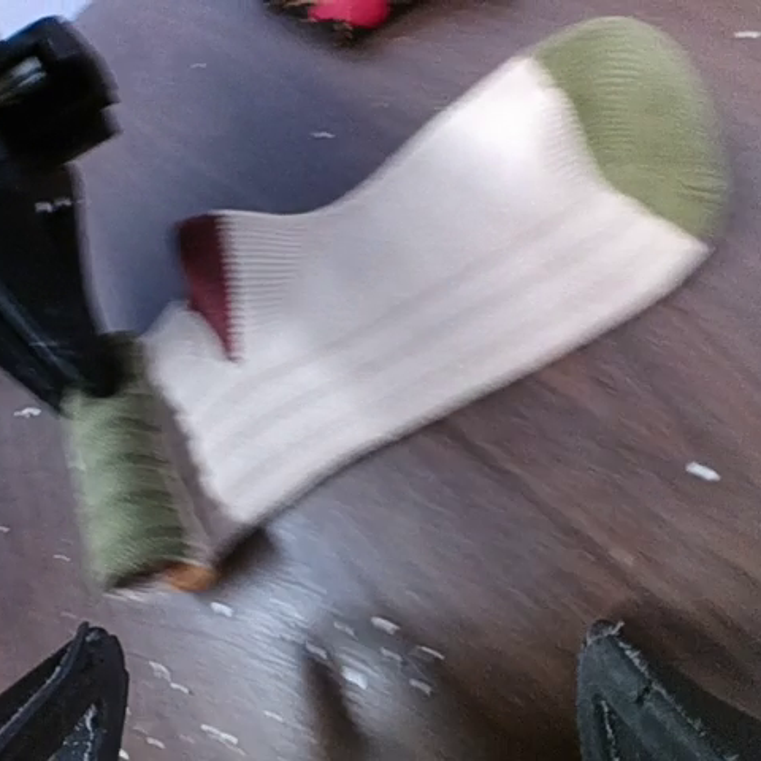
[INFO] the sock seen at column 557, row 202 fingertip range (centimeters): 12
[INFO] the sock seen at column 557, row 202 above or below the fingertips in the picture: above
